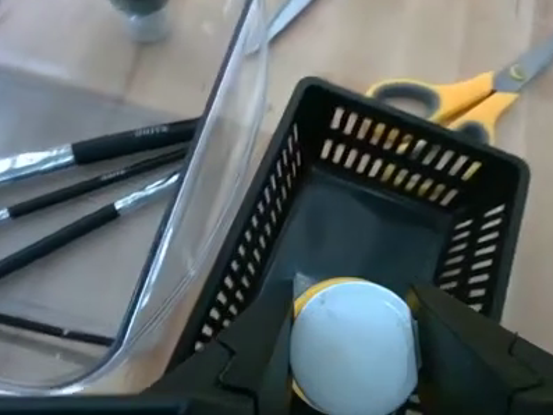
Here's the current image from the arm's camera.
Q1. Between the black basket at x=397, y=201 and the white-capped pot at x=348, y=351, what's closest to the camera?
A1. white-capped pot

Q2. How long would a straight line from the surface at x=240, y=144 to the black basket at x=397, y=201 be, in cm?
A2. 9.2

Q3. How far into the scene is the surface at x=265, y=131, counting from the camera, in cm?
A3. 25.7

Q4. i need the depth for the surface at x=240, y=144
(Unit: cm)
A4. 25.3

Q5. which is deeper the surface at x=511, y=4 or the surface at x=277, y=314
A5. surface at x=511, y=4

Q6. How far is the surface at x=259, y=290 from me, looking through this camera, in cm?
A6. 22.4

